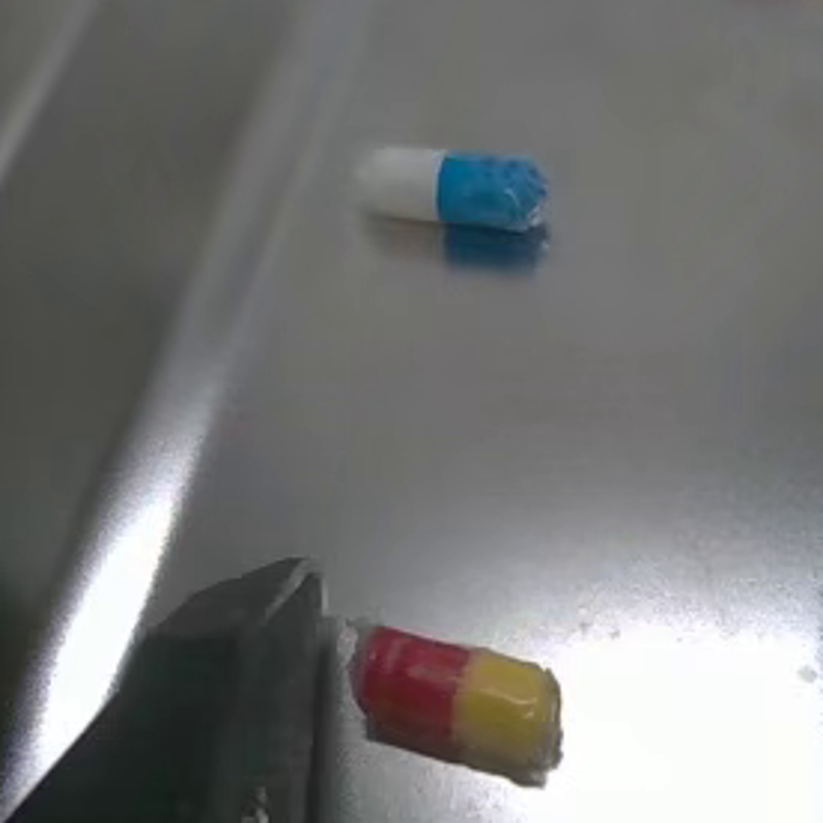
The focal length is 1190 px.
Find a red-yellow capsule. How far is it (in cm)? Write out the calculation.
Pixel: (454, 699)
Edges: (350, 670), (562, 734)
Apparent span = sqrt((562 - 350)**2 + (734 - 670)**2) = 221 px
Physical span ~ 1.9 cm
Distance from the camera = focal length * physical span / apparent span = 1190 * 1.9 / 221 = 10.2 cm
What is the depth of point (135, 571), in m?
0.116
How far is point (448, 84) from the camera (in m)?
0.147
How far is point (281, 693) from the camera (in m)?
0.098
